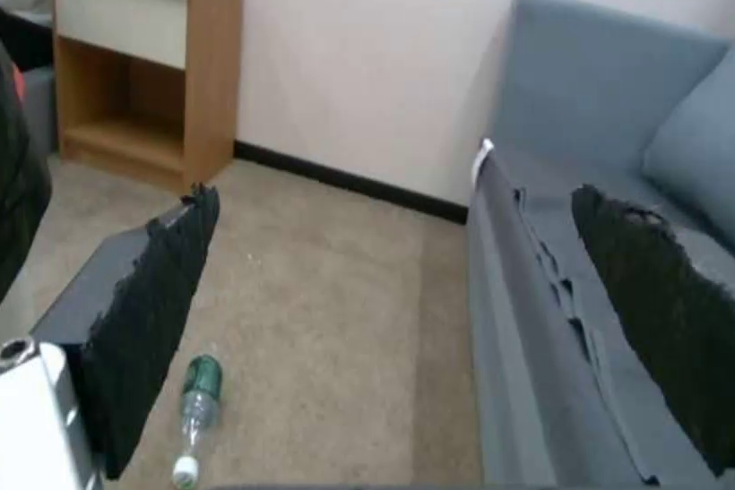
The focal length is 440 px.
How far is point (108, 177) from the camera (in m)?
1.25
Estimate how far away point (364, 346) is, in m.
0.91
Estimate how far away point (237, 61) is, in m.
1.43
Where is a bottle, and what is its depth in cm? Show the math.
Pixel: (196, 408)
Edge pixels: (181, 420), (214, 424)
Size in the image = √((214 - 181)² + (424 - 420)²) = 33 px
Real size ≈ 4.8 cm
Distance from the camera = focal length · real size / size in the image = 440 · 4.8 / 33 = 64.0 cm
